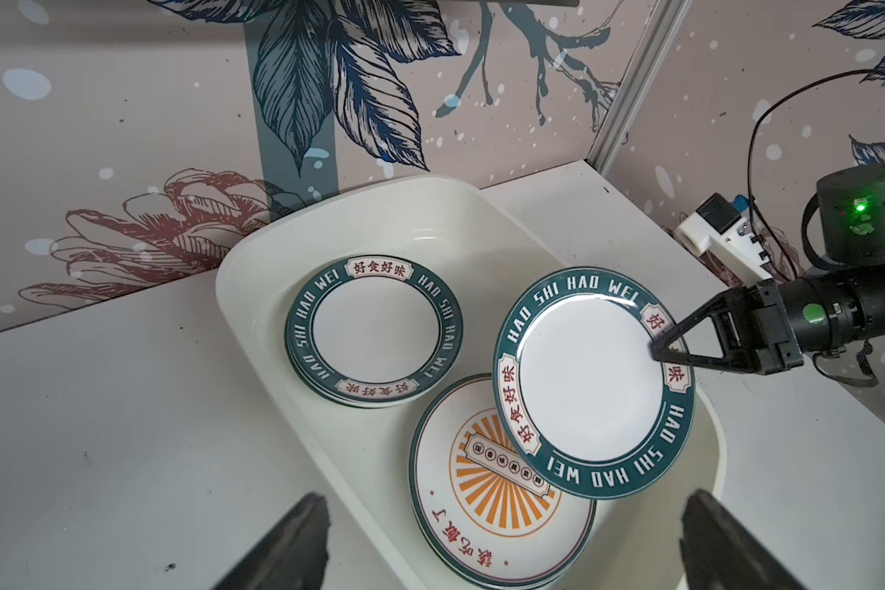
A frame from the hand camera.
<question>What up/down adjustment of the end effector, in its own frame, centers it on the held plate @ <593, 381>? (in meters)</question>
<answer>0.172 down</answer>
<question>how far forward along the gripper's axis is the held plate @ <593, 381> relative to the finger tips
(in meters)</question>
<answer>0.237</answer>
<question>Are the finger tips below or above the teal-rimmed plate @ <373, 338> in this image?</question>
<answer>below</answer>
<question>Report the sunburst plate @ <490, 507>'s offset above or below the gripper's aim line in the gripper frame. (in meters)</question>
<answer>0.273 down</answer>
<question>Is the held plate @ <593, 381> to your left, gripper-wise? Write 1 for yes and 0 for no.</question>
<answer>0</answer>
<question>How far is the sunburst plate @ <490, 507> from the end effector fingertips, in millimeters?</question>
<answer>337</answer>
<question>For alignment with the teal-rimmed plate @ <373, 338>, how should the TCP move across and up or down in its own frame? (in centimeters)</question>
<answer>13.6 left; 19.0 down</answer>
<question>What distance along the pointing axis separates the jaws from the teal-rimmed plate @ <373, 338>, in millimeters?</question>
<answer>325</answer>
